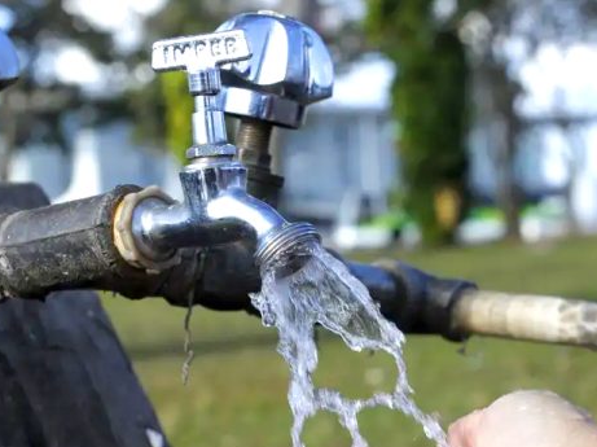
### Check whether the width of the chrome faucet at (211, 170) is under 9 cm. Yes or no?
yes

### Which is closer to where the photo was taken from, the chrome faucet at (211, 170) or the metal pipe at (538, 319)?
the chrome faucet

